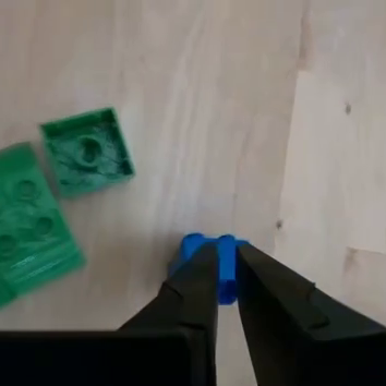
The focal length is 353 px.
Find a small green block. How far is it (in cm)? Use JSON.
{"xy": [89, 154], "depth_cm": 15.2}
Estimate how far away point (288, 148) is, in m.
0.201
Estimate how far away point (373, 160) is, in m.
0.217
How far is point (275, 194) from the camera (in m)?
0.197
